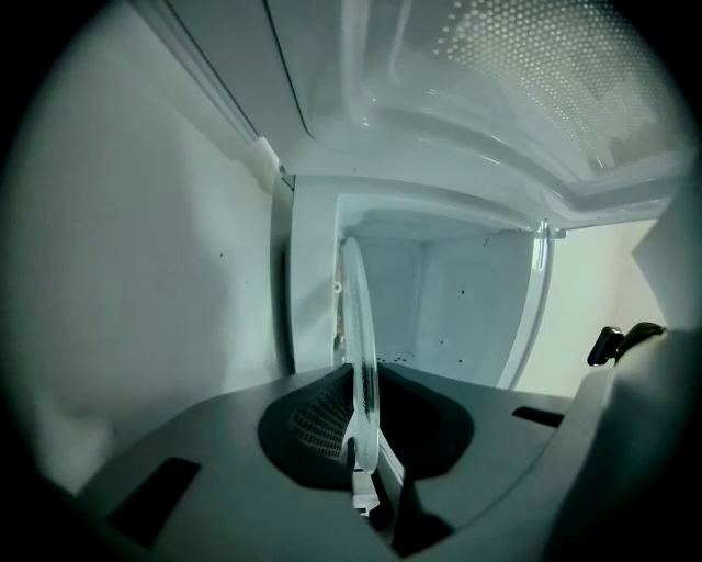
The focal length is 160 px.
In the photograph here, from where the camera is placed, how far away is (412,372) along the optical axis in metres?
0.080

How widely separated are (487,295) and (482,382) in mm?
102

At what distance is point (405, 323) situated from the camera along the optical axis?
342 mm

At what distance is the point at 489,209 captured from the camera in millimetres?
100

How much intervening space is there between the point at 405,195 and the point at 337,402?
0.131 metres

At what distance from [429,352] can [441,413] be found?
260 mm

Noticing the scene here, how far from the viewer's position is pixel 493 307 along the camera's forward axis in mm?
148

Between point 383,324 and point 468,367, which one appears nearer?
point 468,367

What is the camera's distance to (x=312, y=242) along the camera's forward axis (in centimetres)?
10.3

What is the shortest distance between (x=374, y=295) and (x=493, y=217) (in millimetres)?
250

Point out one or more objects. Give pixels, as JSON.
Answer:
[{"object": "glass turntable plate", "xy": [359, 352]}]

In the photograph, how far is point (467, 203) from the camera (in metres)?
0.099

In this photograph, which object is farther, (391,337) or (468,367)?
(391,337)

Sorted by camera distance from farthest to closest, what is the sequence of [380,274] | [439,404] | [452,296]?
[380,274]
[452,296]
[439,404]

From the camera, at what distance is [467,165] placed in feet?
0.207

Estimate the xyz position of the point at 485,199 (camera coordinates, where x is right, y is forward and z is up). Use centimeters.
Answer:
(9.4, 9.6, 5.8)

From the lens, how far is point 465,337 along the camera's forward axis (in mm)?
189

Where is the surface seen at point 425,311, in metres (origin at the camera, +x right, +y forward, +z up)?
(0.133, 0.306, -0.064)
